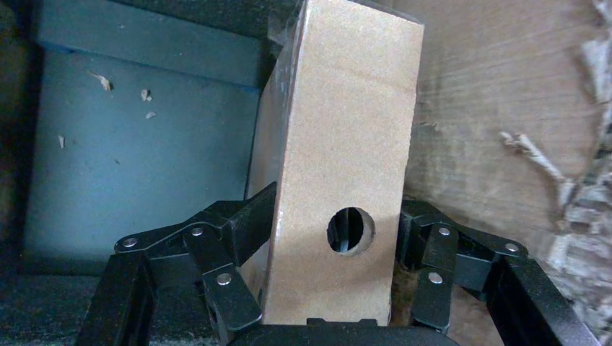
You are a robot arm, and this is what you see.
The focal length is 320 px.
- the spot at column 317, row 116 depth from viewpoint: 11.8 cm.
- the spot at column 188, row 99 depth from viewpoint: 29.5 cm.
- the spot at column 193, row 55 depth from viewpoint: 28.3 cm.
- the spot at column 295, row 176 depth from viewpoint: 11.7 cm.
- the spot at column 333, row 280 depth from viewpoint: 12.1 cm.
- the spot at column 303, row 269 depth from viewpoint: 11.8 cm.
